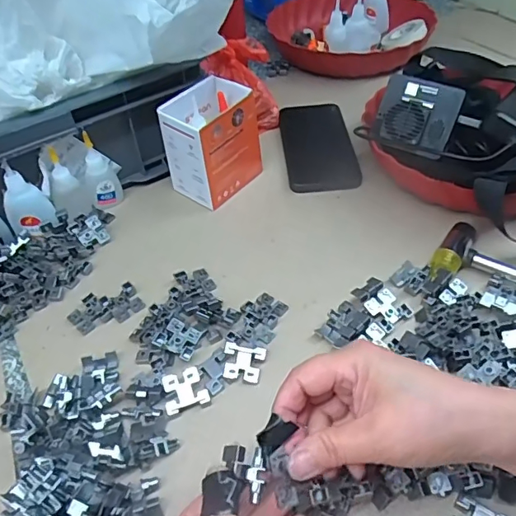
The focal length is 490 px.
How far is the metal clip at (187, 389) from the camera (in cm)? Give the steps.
Endpoints: (165, 407), (209, 392)
Actual size ≈ 3.5 cm
Size in pixels = √((209 − 165)² + (407 − 392)²) = 46 px
Distance = focal length × actual size ÷ size in pixels = 490 × 3.5 ÷ 46 = 37.3 cm
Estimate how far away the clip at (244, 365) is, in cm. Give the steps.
Endpoints: (224, 350), (265, 357)
Actual size ≈ 3.3 cm
Size in pixels = √((265 − 224)² + (357 − 350)²) = 42 px
Distance = focal length × actual size ÷ size in pixels = 490 × 3.3 ÷ 42 = 38.5 cm
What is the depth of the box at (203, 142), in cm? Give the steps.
Endpoints: (210, 75), (210, 210)
Actual size ≈ 14.5 cm
Size in pixels = 210 − 75 = 135 px
Distance = focal length × actual size ÷ size in pixels = 490 × 14.5 ÷ 135 = 52.6 cm
